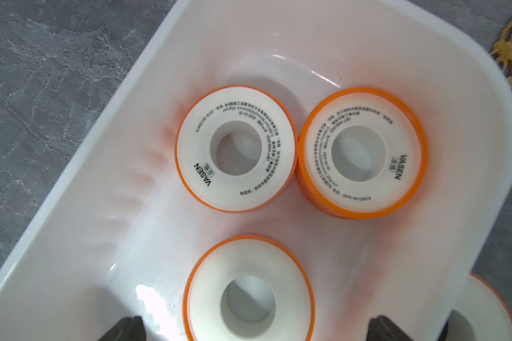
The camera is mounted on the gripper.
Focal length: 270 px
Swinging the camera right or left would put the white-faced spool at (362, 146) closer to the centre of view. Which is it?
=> right
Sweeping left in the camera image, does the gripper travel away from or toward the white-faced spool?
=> away from
